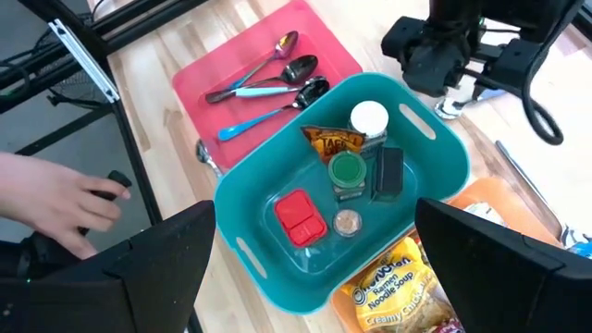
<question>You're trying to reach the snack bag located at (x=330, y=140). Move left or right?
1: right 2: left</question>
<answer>1</answer>
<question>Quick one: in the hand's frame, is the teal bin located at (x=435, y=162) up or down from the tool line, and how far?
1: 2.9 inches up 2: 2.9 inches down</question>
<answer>2</answer>
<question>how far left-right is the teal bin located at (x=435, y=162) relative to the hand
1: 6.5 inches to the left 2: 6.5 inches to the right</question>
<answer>2</answer>
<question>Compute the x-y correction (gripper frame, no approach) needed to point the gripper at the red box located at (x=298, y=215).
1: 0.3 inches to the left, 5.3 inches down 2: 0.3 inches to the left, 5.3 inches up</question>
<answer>1</answer>
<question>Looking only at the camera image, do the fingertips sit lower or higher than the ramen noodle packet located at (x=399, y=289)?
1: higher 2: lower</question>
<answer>1</answer>
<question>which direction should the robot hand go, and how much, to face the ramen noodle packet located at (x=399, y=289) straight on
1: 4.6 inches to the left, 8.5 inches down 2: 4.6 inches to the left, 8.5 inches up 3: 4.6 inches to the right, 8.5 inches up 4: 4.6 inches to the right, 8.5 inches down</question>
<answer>4</answer>
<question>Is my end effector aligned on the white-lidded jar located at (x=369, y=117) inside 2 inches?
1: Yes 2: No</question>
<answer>2</answer>
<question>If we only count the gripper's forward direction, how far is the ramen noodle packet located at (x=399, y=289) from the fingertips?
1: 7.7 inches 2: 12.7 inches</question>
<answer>1</answer>
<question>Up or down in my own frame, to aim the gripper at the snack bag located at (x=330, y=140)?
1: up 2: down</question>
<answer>2</answer>
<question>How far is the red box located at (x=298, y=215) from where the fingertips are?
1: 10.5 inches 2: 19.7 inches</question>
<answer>1</answer>
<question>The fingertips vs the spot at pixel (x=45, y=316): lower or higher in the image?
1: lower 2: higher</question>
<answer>2</answer>
